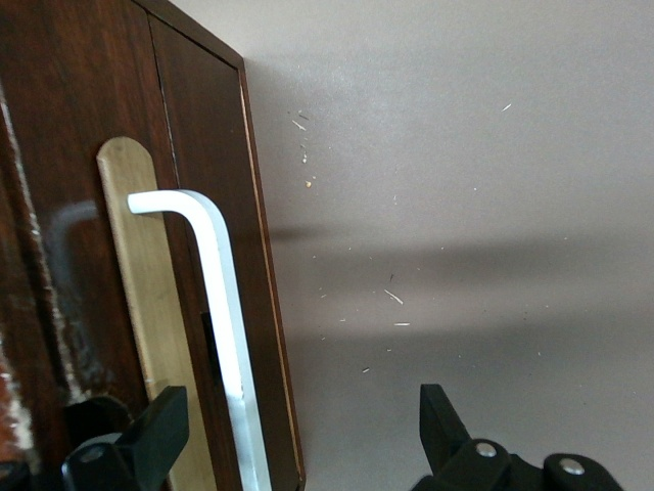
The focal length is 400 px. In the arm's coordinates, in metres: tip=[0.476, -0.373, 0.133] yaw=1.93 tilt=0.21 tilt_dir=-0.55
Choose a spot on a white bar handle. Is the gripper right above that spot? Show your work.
White bar handle: at (219, 298)
Spot straight below the gripper: (347, 291)
Error right in the image ~ -0.028 m
Error up in the image ~ 0.049 m
Image right, in the arm's axes = (cos(yaw), sin(yaw)) = (cos(1.93), sin(1.93)) = (-0.352, 0.936)
Image up, in the arm's axes = (-sin(yaw), cos(yaw)) = (-0.936, -0.352)
Move = error right * image right + error up * image up = -0.028 * (-0.352, 0.936) + 0.049 * (-0.936, -0.352) = (-0.036, -0.043) m
Goal = tip + move = (0.476, -0.373) + (-0.036, -0.043) = (0.440, -0.416) m
Length of the move = sqrt((-0.036)**2 + (-0.043)**2) = 0.056 m
Lined up (within 0.02 m)? 0.056 >= 0.02, so no
